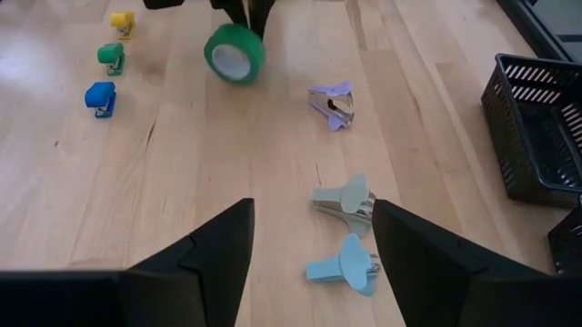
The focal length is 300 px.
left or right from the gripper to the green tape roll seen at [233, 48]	left
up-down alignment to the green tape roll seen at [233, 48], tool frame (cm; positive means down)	-6
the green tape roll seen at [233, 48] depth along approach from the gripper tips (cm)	25
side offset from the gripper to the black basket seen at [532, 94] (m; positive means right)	0.26
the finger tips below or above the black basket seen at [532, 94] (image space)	below
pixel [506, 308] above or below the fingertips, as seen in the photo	below
